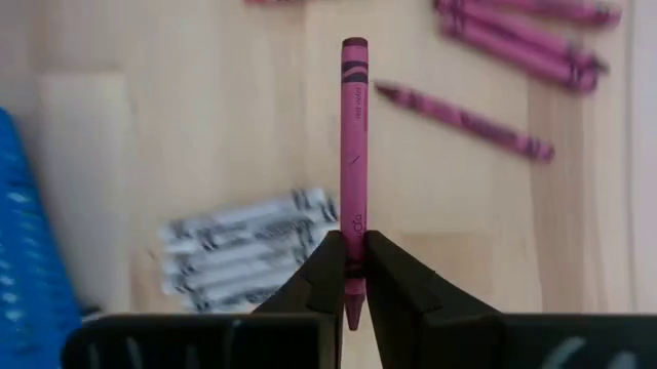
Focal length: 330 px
Should you shift left or right to be lined up with the blue slotted plastic basket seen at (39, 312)?
Answer: left
left/right + up/down from the gripper's centerline to the magenta crayon seen at (407, 97)
Answer: right 2.7 cm; up 4.0 cm
Would a 0.84 cm advance of the TCP along its approach vector fall short of the blue slotted plastic basket?
Answer: yes
What is the depth gap between the gripper fingertips and the magenta crayon seen at (407, 97), along the approach direction only?
Answer: 6.8 cm
